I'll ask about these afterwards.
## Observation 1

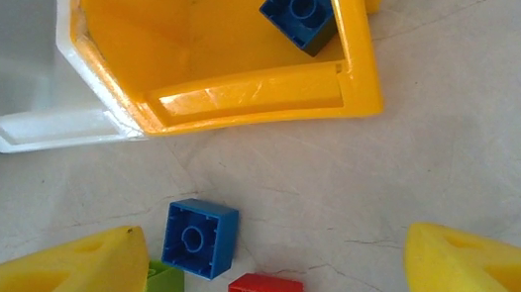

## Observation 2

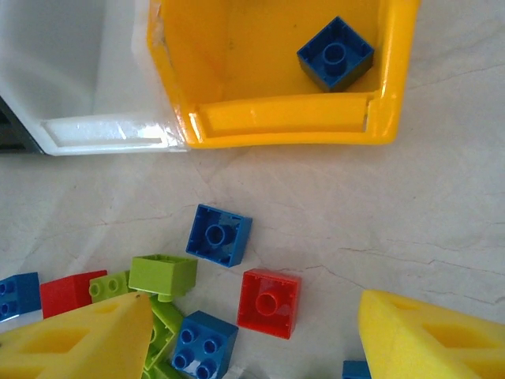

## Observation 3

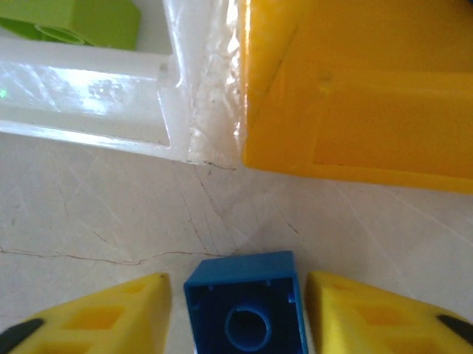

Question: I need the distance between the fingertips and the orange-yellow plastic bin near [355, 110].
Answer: ~0.066 m.

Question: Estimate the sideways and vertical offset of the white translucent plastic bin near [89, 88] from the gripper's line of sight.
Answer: 0.032 m left, 0.062 m up.

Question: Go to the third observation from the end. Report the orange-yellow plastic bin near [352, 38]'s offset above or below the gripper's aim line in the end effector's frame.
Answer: 0.031 m up.

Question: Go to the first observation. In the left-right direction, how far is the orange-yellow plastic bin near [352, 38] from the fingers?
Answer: 0.028 m right.

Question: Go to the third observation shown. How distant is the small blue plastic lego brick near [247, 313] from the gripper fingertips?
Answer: ~0.011 m.

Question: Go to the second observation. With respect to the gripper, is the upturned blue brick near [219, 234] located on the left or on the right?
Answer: Left.

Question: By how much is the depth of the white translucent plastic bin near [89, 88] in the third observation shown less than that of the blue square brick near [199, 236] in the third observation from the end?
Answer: 0.145 m.

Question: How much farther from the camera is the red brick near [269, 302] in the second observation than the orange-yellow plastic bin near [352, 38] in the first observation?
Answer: 0.045 m.

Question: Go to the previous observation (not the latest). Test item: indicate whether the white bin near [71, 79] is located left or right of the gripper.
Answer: Left.

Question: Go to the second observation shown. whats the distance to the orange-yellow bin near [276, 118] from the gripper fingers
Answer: ~0.107 m.

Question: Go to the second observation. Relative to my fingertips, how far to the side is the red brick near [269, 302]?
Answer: 0.010 m right.

